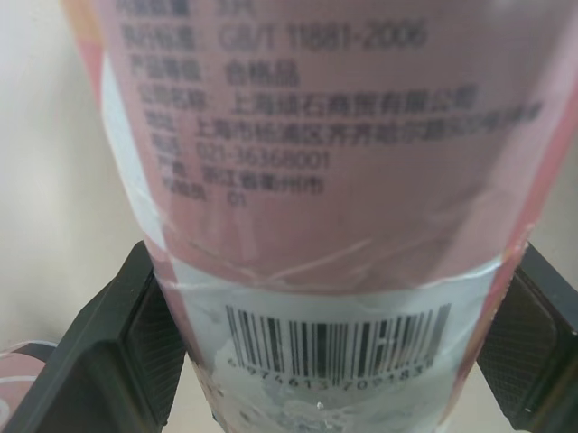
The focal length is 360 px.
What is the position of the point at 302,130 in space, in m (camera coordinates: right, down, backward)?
(0.001, -0.009, -0.039)

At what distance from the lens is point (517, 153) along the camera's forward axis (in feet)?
0.146

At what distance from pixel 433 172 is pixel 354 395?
3.7cm

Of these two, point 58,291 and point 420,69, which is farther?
point 58,291

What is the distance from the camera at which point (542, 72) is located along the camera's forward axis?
0.040 meters

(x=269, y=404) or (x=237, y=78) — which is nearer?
(x=237, y=78)

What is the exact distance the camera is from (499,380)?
6.8 cm

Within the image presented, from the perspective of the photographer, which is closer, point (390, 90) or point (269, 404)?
point (390, 90)

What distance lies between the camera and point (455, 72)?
3.6 cm

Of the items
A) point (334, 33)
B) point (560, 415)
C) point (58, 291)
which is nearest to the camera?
point (334, 33)

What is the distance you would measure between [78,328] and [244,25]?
5.2 centimetres

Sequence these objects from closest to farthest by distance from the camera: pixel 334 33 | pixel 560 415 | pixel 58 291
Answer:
pixel 334 33, pixel 560 415, pixel 58 291

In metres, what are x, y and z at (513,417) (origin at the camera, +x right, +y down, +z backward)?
(0.041, 0.037, -0.064)

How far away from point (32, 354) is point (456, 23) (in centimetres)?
14.6

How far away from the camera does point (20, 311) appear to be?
0.125 meters

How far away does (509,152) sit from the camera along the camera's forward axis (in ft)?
0.143

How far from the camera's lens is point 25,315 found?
12.5 centimetres

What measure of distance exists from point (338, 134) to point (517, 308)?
0.158 ft

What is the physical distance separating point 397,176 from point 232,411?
0.163 feet

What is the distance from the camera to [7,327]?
12.5cm

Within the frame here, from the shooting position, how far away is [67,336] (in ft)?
0.184

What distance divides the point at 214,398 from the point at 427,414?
3.8 cm

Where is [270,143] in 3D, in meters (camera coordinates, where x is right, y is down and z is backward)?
(-0.002, -0.008, -0.040)
